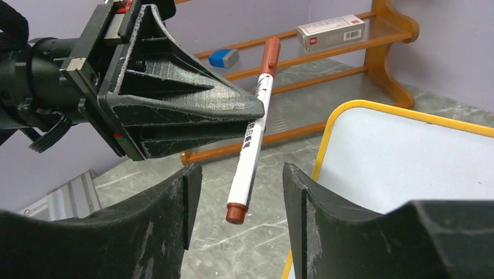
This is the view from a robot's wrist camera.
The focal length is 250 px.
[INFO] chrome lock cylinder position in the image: Not in the image.
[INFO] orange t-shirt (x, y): Orange t-shirt not visible.
[INFO] blue block position in the image: column 223, row 57
[INFO] marker (x, y): column 251, row 146
